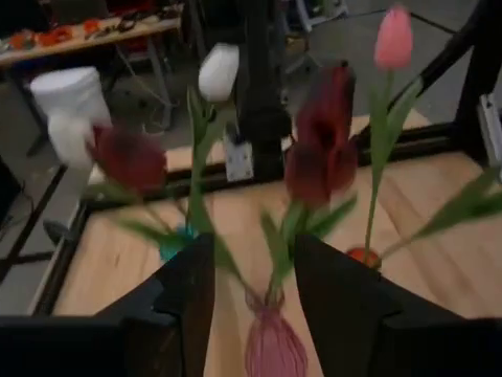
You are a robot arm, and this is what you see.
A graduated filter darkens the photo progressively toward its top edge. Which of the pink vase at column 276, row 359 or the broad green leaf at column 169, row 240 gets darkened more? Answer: The broad green leaf.
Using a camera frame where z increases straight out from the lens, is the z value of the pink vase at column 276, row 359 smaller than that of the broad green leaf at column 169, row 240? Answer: No.
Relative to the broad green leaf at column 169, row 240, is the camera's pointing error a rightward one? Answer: Yes.
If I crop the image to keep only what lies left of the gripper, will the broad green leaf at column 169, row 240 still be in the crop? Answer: Yes.
